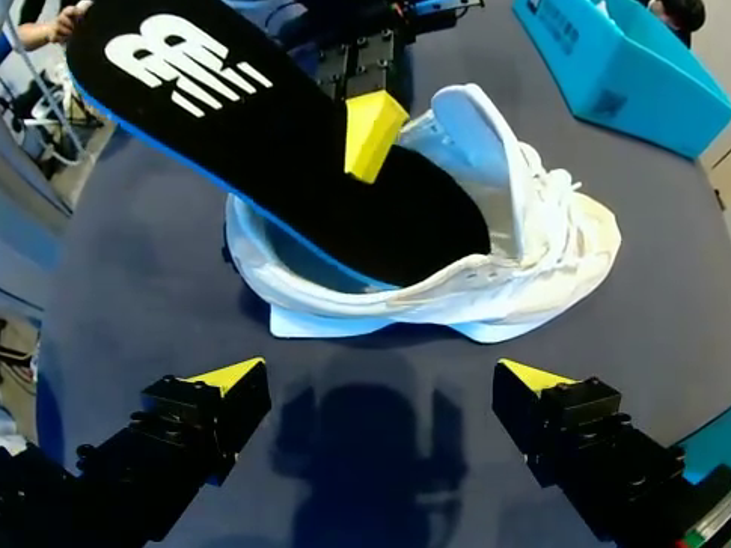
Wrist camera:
Check which of the point at <198, 268> and the insole near <256, 107> is farther from the camera. Answer in a sentence. Of the pair the point at <198, 268> and the insole near <256, 107>, the one farther out is the point at <198, 268>.
Check which of the point at <597, 331> and the point at <575, 249> is farther from the camera. Answer in a sentence. Of the pair the point at <597, 331> and the point at <575, 249>, the one farther out is the point at <597, 331>.
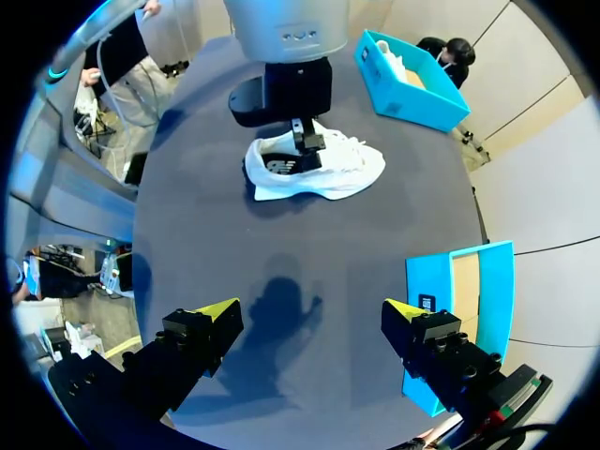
Check which of the shoe near <342, 169> and the shoebox near <459, 291> is farther from the camera. Answer in a sentence. Of the pair the shoe near <342, 169> and the shoebox near <459, 291>, the one farther out is the shoebox.
Check which of the point at <387, 197> and the point at <275, 168> is farther from the camera. Answer in a sentence. Of the pair the point at <387, 197> and the point at <275, 168>, the one farther out is the point at <387, 197>.
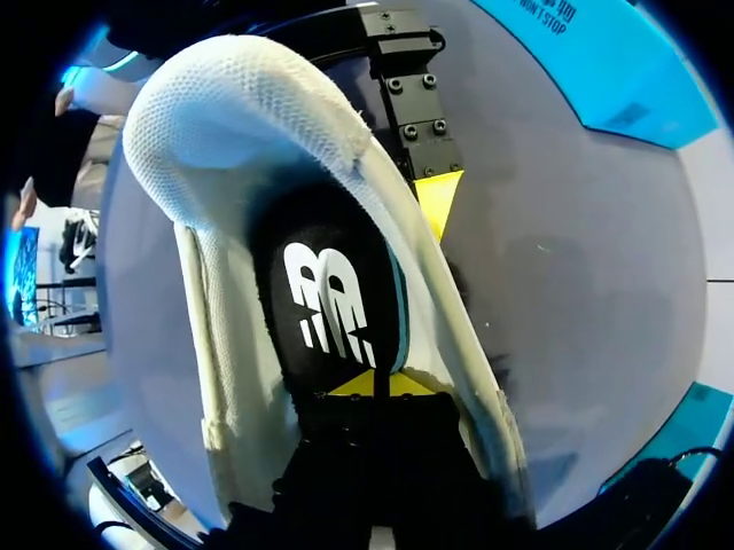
Check which of the point at <442, 214> and the point at <531, 336> is farther from the camera. Answer in a sentence. Of the pair the point at <442, 214> and the point at <531, 336>, the one farther out is the point at <531, 336>.
